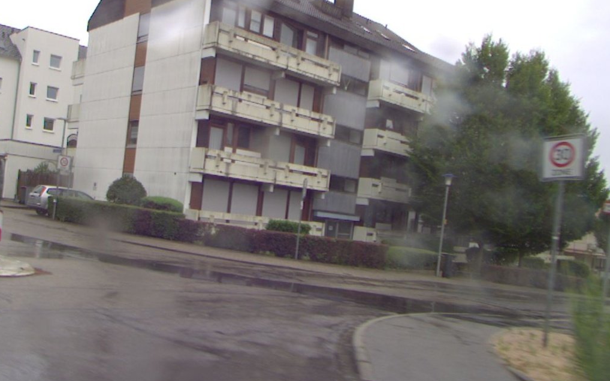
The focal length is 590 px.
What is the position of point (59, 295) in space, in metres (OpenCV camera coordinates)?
(-3.48, 1.43, 7.92)

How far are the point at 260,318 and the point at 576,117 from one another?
30566 millimetres

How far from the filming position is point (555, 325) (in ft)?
46.2

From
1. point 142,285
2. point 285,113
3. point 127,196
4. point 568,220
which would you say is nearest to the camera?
point 142,285

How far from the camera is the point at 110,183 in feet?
103

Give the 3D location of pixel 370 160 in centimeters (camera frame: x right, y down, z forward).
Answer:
(370, -169, 3583)

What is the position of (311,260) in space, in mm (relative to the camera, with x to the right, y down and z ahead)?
(211, 2550, 22459)

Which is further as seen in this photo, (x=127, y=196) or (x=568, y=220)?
(x=568, y=220)

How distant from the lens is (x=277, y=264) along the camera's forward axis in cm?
1981

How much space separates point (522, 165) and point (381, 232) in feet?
27.9

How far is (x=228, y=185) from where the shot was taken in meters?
28.1

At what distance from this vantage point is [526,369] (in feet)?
23.9

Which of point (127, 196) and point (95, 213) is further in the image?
point (127, 196)

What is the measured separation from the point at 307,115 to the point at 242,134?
352 centimetres

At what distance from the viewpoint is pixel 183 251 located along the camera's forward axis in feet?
64.9

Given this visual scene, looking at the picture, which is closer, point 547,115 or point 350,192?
point 547,115

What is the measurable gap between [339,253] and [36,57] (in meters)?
41.3

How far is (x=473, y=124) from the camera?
31.2m

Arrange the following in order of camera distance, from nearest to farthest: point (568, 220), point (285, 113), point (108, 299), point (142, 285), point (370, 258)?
point (108, 299) < point (142, 285) < point (370, 258) < point (285, 113) < point (568, 220)

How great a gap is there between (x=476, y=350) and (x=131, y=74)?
26.6m

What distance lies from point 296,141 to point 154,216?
10.9m

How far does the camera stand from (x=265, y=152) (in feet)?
97.9

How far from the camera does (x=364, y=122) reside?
35249 mm
